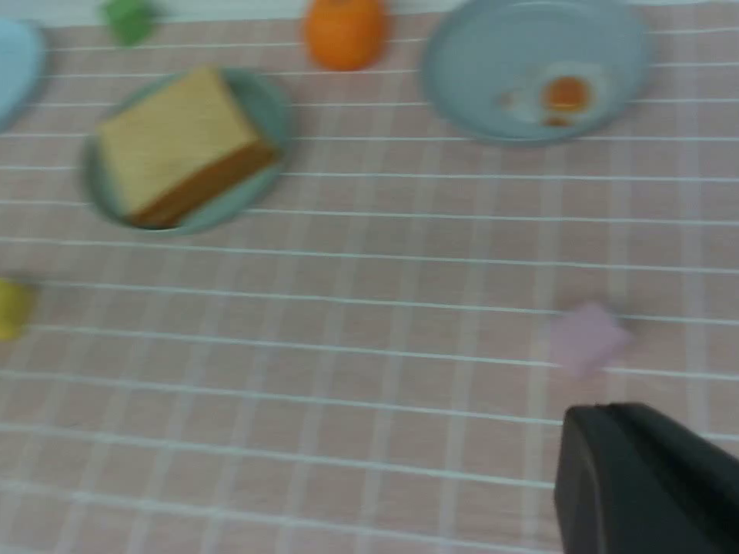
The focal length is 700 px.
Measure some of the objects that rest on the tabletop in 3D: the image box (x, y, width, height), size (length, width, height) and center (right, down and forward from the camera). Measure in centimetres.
- pink block: [550, 302, 82, 74]; [3.9, 3.5, 3.4]; [13.6, 4.4, 45.1] cm

